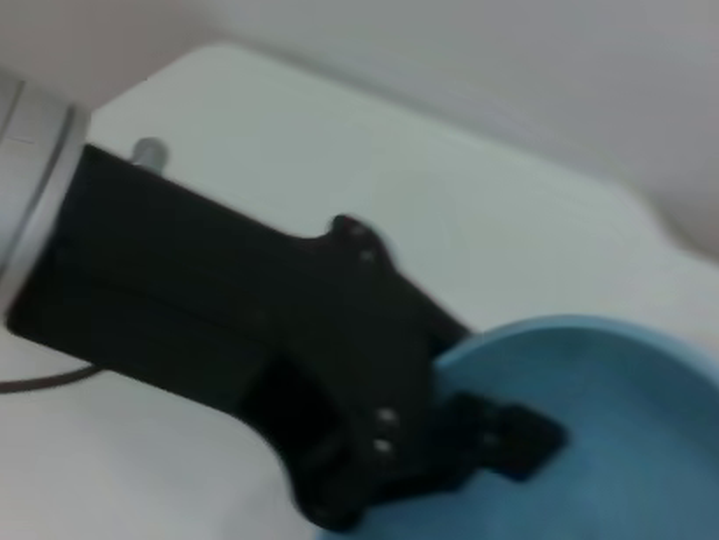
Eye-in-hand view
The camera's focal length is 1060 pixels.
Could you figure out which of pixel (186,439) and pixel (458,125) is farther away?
Pixel (458,125)

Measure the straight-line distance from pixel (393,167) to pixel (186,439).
Approximately 0.204 m

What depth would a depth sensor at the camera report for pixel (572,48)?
Approximately 0.479 m

